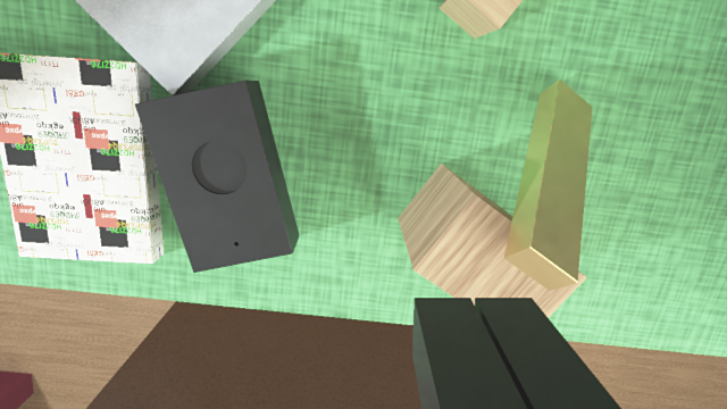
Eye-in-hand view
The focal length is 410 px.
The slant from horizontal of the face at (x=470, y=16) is 90°.
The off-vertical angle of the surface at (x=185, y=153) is 90°.
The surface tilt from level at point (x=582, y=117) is 49°.
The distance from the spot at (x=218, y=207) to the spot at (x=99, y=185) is 0.128 meters.
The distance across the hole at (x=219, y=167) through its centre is 0.051 meters.
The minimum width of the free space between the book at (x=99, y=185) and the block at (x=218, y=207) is 0.008 meters.
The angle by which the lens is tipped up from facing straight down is 16°.
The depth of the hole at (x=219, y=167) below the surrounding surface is 0.004 meters.
